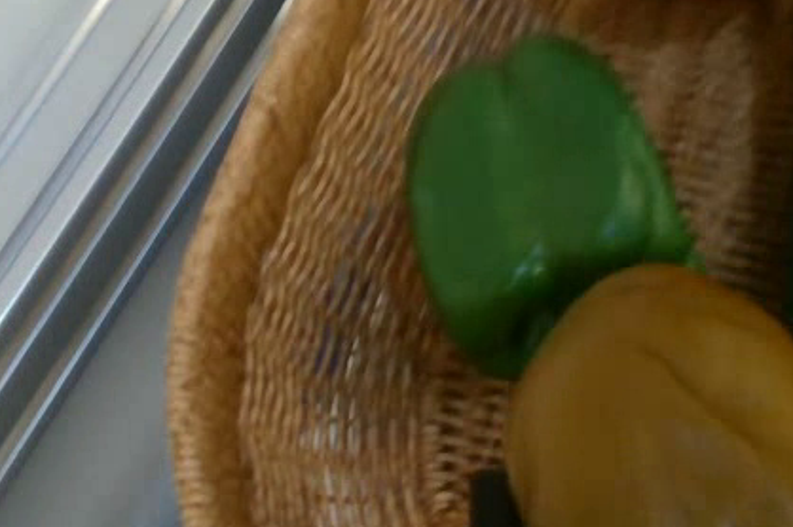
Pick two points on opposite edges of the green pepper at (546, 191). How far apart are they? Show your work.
True size ≈ 6.5 cm
Endpoints: (418, 259), (650, 138)
Size in pixels = √((650 - 418)² + (259 - 138)²) = 262 px
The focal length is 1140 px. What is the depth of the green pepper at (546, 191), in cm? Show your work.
Distance = focal length · true size / size in pixels = 1140 · 6.5 / 262 = 28.3 cm
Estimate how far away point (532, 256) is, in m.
0.273
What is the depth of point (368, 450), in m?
0.312
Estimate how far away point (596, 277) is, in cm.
27.1
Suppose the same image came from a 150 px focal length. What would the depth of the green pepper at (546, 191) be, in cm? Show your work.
Distance = focal length · true size / size in pixels = 150 · 6.5 / 262 = 3.7 cm
